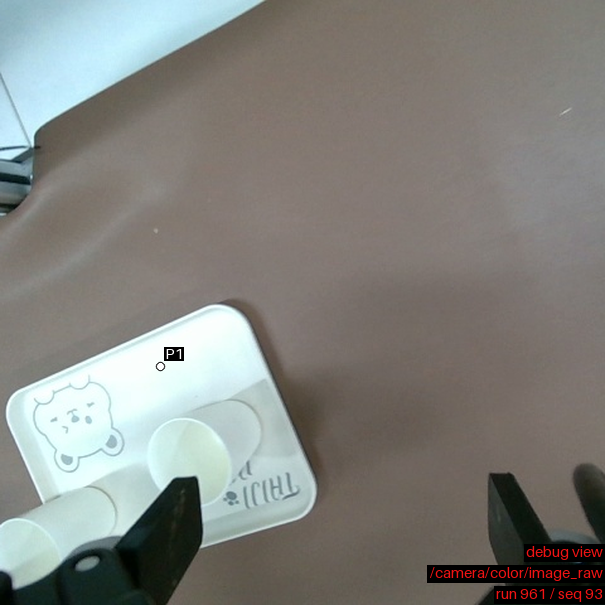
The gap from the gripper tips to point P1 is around 38.0 centimeters.
